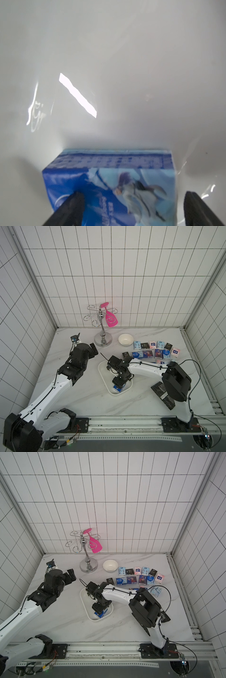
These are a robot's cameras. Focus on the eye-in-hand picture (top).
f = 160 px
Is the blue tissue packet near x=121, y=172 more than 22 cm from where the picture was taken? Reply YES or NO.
NO
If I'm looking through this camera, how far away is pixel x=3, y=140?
12.1 cm
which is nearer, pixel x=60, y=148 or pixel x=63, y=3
Pixel x=63, y=3
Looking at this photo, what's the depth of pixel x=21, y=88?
10.4 cm
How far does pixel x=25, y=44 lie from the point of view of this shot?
9.3 cm
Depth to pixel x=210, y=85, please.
8.1 cm
